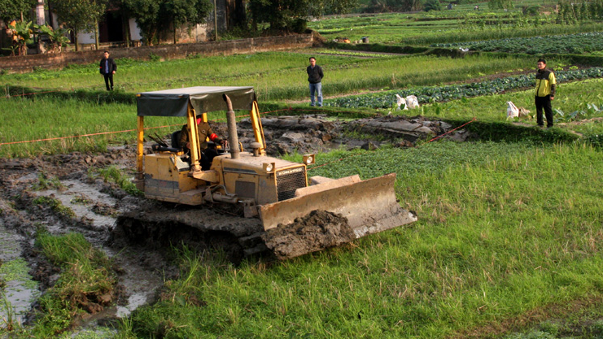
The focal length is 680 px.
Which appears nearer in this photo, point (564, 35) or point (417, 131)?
point (417, 131)

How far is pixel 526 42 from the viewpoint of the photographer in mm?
34500

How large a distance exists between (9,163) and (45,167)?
0.85 m

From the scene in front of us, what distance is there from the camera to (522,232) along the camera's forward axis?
26.9 feet

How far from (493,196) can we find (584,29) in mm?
34799

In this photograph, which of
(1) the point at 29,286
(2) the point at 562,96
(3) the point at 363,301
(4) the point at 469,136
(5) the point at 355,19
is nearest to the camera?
(3) the point at 363,301

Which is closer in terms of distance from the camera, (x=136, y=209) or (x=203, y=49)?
(x=136, y=209)

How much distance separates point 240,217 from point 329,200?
118cm

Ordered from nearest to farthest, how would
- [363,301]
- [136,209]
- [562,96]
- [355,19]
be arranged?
[363,301] < [136,209] < [562,96] < [355,19]

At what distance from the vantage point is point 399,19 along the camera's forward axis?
207ft

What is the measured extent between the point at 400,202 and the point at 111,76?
15292 millimetres

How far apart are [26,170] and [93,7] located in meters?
21.1

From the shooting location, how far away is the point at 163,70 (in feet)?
97.4

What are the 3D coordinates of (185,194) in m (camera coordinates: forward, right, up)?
(8.93, -1.52, -0.33)

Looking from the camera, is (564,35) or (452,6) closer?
(564,35)

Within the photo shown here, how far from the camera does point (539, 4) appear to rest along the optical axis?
218 ft

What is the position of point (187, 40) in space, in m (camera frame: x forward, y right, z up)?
(41.86, -7.06, 8.01)

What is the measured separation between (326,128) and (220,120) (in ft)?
13.5

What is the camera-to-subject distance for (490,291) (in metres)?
6.64

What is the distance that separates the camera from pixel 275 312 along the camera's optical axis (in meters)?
6.62

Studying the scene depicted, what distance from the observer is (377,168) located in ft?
38.3

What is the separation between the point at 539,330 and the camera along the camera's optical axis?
5.97m

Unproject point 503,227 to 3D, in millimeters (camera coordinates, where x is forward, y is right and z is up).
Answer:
(8488, 2518, -720)
